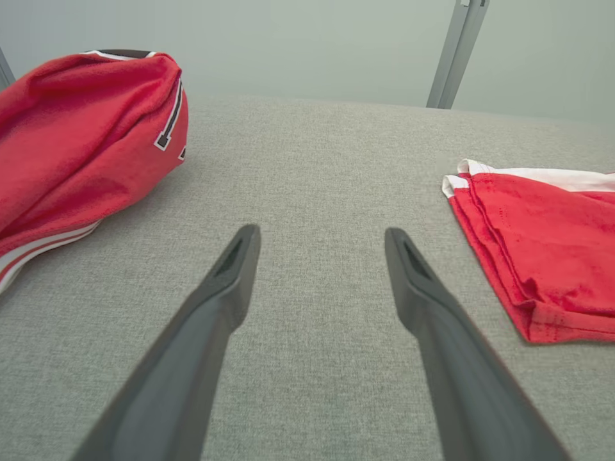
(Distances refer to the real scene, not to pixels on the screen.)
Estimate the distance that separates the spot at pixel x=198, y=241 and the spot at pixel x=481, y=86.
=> 28.3 inches
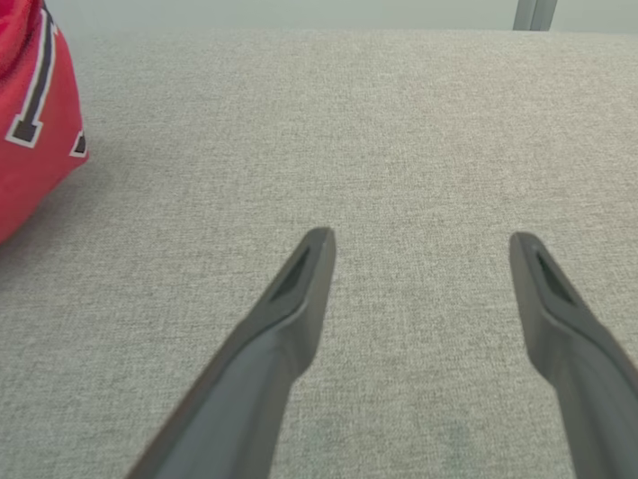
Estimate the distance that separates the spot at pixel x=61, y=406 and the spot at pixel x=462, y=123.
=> 8.9 inches
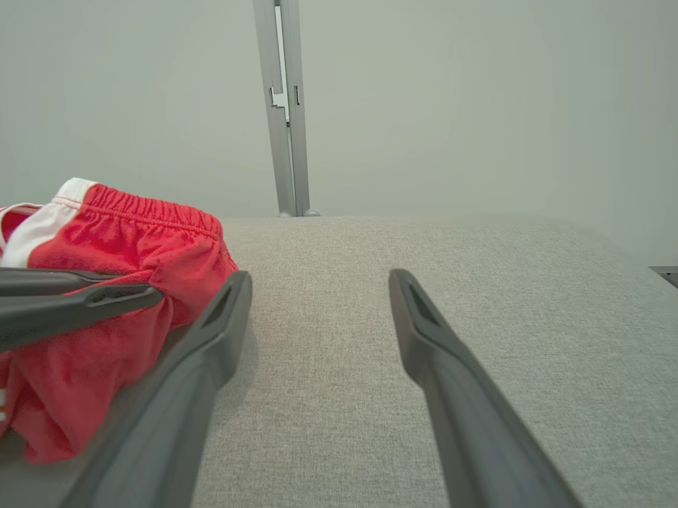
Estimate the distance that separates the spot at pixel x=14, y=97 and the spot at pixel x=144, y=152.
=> 10.1 inches
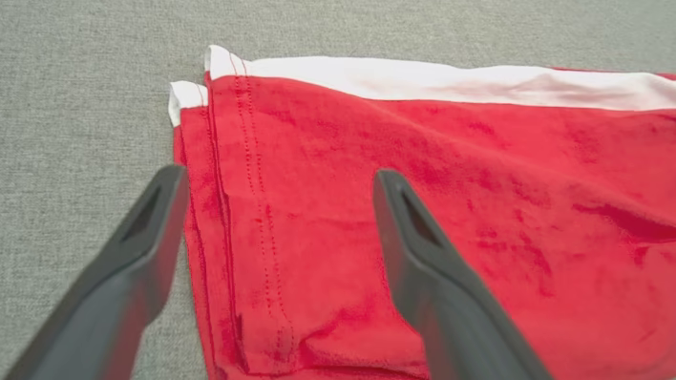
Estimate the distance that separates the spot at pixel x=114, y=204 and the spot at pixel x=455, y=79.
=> 7.2 inches
